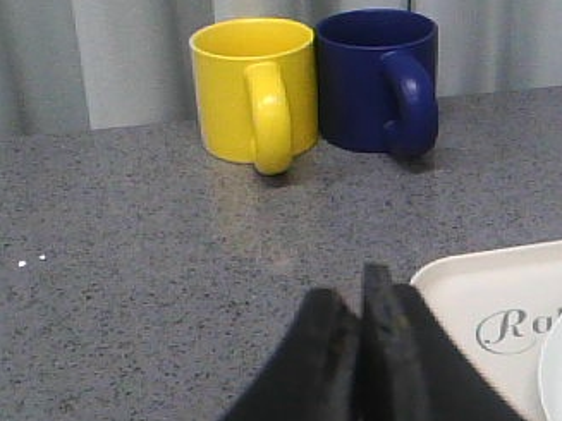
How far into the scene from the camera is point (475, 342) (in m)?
0.415

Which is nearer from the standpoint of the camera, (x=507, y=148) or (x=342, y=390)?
(x=342, y=390)

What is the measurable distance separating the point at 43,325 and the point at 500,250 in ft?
0.831

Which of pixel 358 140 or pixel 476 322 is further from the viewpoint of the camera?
pixel 358 140

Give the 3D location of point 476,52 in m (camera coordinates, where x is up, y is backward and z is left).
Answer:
(0.130, -0.678, -0.161)

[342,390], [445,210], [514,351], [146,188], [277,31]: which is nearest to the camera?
[342,390]

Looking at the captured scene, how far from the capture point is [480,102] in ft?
2.179

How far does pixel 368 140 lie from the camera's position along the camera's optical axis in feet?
1.963

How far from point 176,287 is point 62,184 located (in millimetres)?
161

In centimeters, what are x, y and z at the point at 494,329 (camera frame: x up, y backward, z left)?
(-6.0, -42.2, -10.7)

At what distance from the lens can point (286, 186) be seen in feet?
1.867

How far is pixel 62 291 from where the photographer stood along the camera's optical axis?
486 millimetres

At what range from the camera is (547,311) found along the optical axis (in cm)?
43.0

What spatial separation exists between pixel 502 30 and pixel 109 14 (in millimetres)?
313

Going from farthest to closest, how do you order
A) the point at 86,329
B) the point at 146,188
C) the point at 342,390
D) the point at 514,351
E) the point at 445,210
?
the point at 146,188, the point at 445,210, the point at 86,329, the point at 514,351, the point at 342,390

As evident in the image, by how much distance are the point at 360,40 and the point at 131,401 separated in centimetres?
34.3

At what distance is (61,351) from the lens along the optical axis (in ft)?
1.444

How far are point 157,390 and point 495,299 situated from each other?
177 millimetres

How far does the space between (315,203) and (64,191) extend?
0.569 ft

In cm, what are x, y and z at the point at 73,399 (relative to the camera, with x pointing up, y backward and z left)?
(-8.7, -41.0, 9.5)

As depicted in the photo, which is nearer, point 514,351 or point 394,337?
point 394,337

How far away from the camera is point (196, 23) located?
66.2 cm

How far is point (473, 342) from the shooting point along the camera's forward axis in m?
0.415
